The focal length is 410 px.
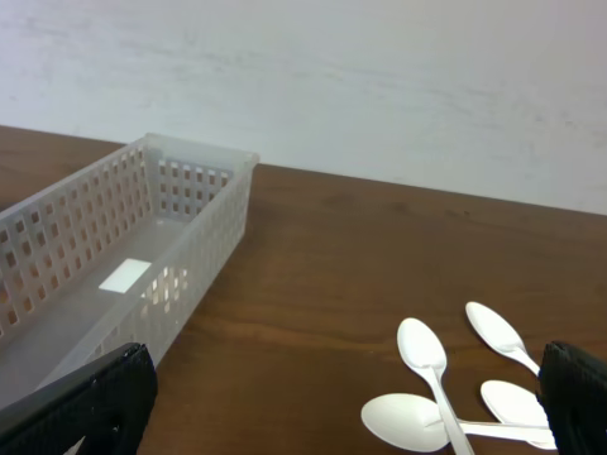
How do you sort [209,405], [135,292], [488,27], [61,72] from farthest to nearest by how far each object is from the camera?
[61,72] → [488,27] → [209,405] → [135,292]

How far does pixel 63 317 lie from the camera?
0.33 m

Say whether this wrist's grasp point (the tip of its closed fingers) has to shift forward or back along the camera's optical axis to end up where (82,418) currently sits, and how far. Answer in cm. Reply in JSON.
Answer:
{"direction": "back", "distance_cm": 2.0}

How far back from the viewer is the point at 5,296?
0.30 metres

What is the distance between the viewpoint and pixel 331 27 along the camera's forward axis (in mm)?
517

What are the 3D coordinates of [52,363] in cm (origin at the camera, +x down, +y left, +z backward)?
(9.3, 17.0, -29.3)

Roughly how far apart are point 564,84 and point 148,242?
55.2 cm

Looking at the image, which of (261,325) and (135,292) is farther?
(261,325)

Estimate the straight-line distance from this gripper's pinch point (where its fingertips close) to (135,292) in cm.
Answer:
17.3

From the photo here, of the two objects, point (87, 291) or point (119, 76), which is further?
point (119, 76)

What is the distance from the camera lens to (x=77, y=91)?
1.961ft

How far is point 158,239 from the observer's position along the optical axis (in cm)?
42.2

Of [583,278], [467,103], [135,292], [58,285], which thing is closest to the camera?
[135,292]

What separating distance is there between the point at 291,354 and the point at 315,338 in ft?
0.09

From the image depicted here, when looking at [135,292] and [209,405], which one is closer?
[135,292]

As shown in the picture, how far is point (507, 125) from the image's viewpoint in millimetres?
554

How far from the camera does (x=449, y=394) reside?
0.30 meters

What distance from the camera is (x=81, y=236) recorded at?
0.36 meters

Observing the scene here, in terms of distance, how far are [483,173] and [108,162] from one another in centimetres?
49.5

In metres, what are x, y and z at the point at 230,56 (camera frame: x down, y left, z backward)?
(-0.226, 0.094, -0.549)

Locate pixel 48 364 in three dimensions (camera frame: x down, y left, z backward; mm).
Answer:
(93, 172, -292)

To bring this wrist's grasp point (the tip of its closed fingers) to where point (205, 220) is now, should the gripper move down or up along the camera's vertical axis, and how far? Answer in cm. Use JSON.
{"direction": "up", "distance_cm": 4.0}

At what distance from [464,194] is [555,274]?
20.1cm

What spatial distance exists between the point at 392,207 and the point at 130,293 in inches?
15.37

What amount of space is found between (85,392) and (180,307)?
24.4 cm

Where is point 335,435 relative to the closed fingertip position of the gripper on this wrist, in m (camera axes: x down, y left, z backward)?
(0.101, -0.013, -0.171)

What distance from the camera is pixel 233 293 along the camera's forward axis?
37.4cm
